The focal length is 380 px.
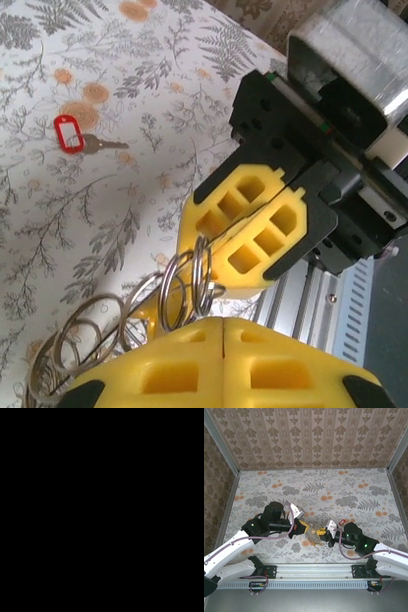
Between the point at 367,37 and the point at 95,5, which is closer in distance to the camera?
the point at 367,37

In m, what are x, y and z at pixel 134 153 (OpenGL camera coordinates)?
(-0.074, 0.055, -0.410)

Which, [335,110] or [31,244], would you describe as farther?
[31,244]

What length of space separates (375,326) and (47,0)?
552 mm

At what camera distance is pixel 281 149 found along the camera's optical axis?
0.538 feet

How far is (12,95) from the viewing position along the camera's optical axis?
38.5 centimetres

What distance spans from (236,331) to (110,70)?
43.5cm

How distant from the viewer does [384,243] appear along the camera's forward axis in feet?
0.584

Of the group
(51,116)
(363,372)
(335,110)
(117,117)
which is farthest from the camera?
(117,117)

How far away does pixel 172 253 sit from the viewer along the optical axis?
370 mm

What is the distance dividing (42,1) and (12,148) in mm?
227

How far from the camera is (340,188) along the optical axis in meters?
0.156

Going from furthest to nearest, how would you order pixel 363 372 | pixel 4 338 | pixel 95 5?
pixel 95 5
pixel 4 338
pixel 363 372

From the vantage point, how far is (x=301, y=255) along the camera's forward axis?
15.4cm

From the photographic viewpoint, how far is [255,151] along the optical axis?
0.163 meters

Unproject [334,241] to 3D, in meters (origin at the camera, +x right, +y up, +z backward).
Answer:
(0.067, -0.019, -0.194)

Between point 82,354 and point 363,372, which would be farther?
point 82,354

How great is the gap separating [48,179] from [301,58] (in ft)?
0.956

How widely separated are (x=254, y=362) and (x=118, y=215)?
0.311 m

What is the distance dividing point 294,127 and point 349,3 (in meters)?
0.064

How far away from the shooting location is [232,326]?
8.4 centimetres

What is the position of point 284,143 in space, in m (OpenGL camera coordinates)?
(0.035, 0.026, -0.165)

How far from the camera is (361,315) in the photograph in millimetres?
426
